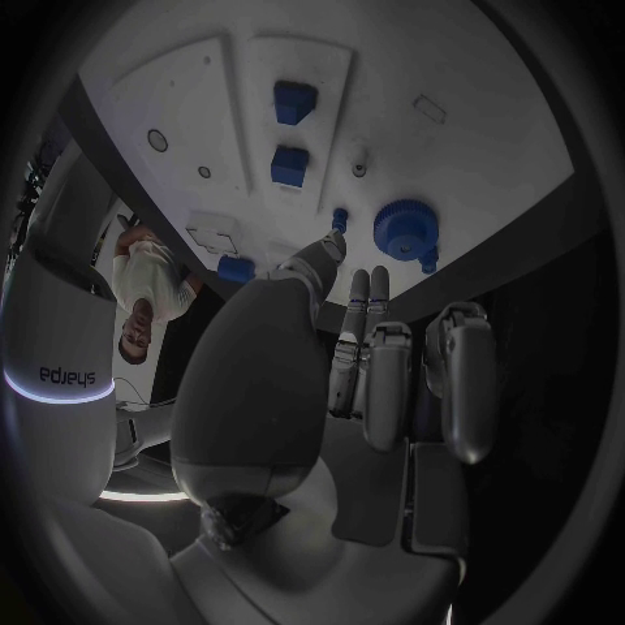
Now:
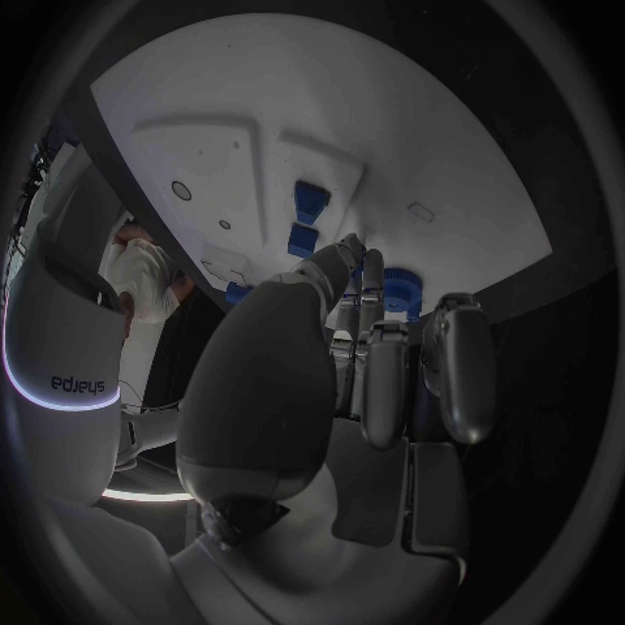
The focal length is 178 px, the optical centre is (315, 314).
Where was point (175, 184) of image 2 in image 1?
[150, 134]
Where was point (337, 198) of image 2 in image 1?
[326, 96]
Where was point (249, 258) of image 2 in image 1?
[237, 217]
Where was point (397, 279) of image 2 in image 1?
[408, 211]
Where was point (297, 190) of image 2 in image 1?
[277, 95]
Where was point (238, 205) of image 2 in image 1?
[215, 138]
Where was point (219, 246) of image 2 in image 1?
[204, 209]
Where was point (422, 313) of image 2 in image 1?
[439, 263]
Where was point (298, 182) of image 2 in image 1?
[277, 84]
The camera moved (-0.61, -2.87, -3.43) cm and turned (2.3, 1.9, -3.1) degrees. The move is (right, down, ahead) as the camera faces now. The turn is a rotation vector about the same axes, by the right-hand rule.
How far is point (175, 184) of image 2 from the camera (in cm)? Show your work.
In image 1: (150, 134)
Lens distortion: too large to triangulate
Depth: about 10.9 cm
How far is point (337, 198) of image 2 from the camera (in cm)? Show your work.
In image 1: (326, 96)
Lens distortion: too large to triangulate
Depth: about 10.4 cm
